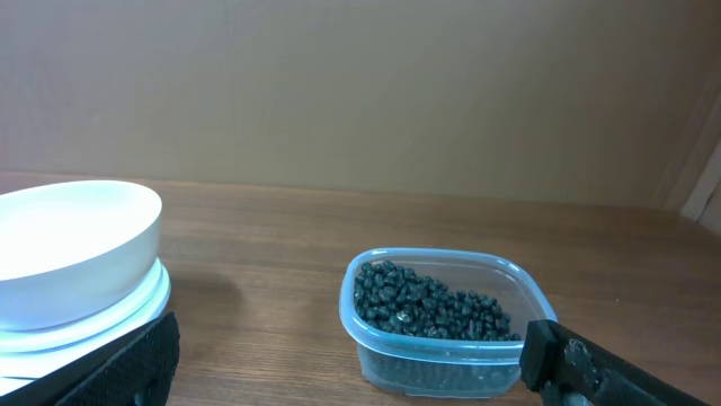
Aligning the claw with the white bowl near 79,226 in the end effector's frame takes 283mm left and 103mm down.
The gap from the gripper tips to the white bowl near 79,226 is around 392mm.
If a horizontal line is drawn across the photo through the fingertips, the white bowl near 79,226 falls above it.
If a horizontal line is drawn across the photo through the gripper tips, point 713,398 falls below it.
